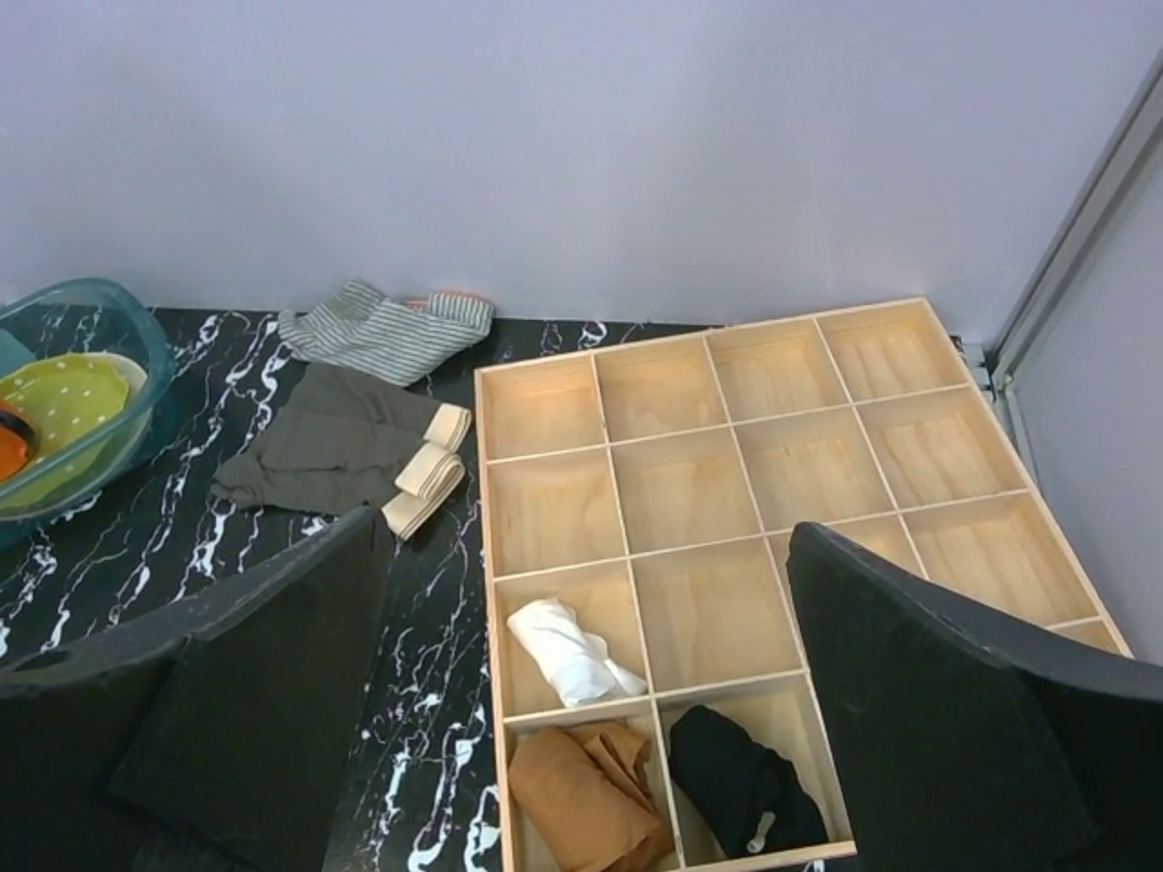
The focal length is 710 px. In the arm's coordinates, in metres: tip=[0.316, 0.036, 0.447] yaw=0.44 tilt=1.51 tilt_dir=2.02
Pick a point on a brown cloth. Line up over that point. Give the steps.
Brown cloth: pixel (578, 785)
Spot straight below the gripper: (644, 828)
Gap right in the picture ≈ -0.042 m
Gap up in the picture ≈ 0.025 m
Picture right, in the arm's axes = (cos(yaw), sin(yaw)) = (cos(0.44), sin(0.44)) = (0.905, 0.426)
Picture up, in the arm's axes = (-sin(yaw), cos(yaw)) = (-0.426, 0.905)
Move = gap right · picture right + gap up · picture up = -0.042 · (0.905, 0.426) + 0.025 · (-0.426, 0.905) = (-0.049, 0.005) m
Goal = tip + move = (0.316, 0.036) + (-0.049, 0.005) = (0.267, 0.041) m
Length of the move = √((-0.049)² + 0.005²) = 0.049 m
Lined up to begin with (within 0.02 m)? 0.049 ≥ 0.02, so no
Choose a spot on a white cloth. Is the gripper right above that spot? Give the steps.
White cloth: pixel (571, 654)
Spot straight below the gripper: (644, 828)
Gap right in the picture ≈ -0.049 m
Gap up in the picture ≈ 0.117 m
Picture right, in the arm's axes = (cos(yaw), sin(yaw)) = (cos(0.44), sin(0.44)) = (0.905, 0.426)
Picture up, in the arm's axes = (-sin(yaw), cos(yaw)) = (-0.426, 0.905)
Move = gap right · picture right + gap up · picture up = -0.049 · (0.905, 0.426) + 0.117 · (-0.426, 0.905) = (-0.094, 0.085) m
Goal = tip + move = (0.316, 0.036) + (-0.094, 0.085) = (0.222, 0.121) m
Length of the move = √((-0.094)² + 0.085²) = 0.127 m
Lined up (within 0.02 m)? 0.127 ≥ 0.02, so no
